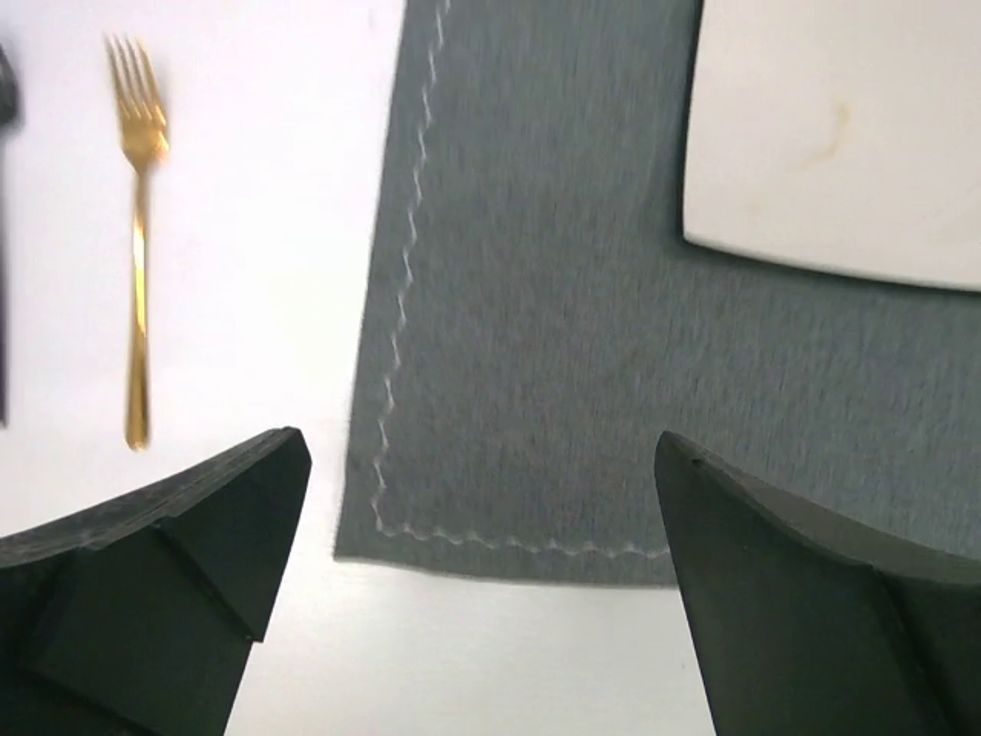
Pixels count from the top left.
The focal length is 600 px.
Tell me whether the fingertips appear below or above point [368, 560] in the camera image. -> Above
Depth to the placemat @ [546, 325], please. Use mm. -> About 336 millimeters
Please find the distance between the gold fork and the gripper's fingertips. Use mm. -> About 306 millimeters
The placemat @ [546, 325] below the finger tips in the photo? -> No
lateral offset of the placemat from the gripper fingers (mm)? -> 30 millimeters to the right
